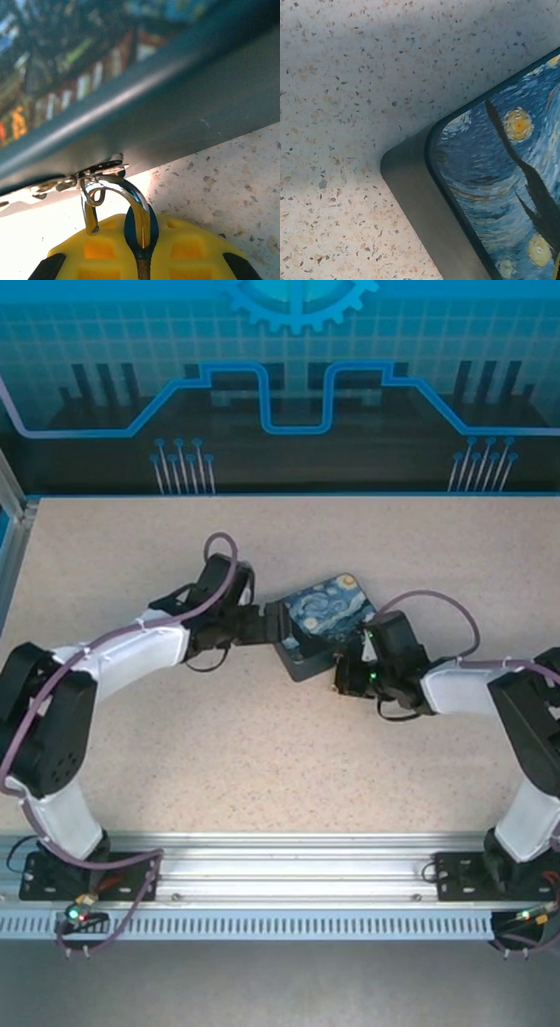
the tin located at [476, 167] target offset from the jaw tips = Right 3 cm, up 2 cm, forward 3 cm.
